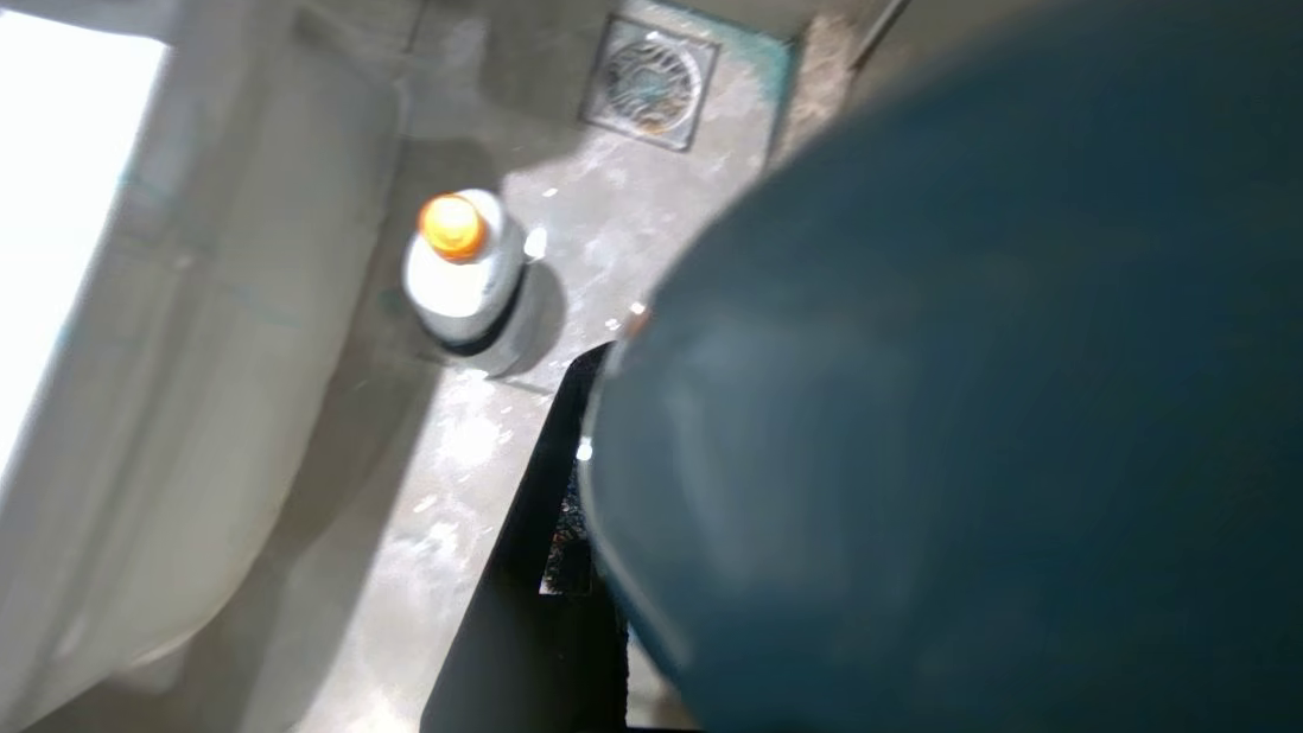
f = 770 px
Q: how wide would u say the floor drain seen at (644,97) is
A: about 9.9 centimeters
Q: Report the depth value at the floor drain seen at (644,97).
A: about 65.3 centimeters
